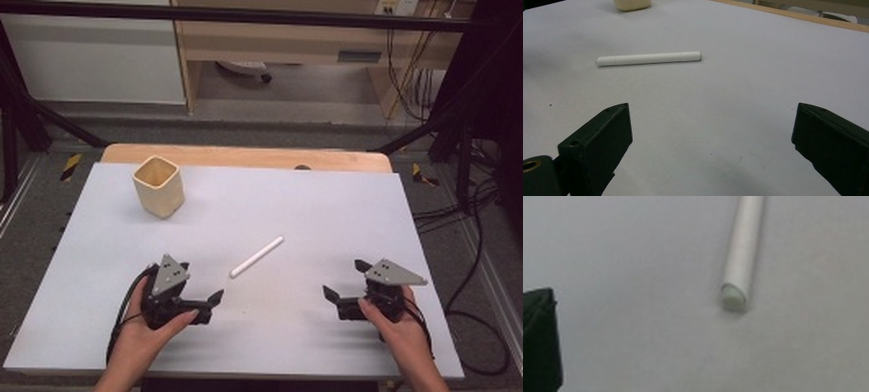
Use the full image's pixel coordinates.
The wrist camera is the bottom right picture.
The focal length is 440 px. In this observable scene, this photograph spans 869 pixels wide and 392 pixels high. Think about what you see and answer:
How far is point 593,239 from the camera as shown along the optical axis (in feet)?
0.732

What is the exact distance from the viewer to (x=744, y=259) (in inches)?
8.17

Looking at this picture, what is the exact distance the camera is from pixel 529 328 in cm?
7.9

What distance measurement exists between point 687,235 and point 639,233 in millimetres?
25

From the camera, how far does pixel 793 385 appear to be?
17.4 cm

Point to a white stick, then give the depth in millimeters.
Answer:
(748, 216), 228 millimeters

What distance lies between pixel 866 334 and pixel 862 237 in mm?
61

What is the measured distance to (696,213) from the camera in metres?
0.237

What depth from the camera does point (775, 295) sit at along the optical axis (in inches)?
7.95

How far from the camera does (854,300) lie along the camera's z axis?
7.91 inches

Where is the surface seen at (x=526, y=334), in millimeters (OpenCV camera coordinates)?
(-30, 7, 77)

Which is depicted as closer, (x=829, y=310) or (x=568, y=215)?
(x=829, y=310)

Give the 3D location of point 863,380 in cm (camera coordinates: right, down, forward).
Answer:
(6.7, 3.5, 17.6)

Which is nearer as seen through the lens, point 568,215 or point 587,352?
point 587,352

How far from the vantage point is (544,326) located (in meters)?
0.083

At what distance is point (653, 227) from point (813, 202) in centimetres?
9.0

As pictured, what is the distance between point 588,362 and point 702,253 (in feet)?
0.252
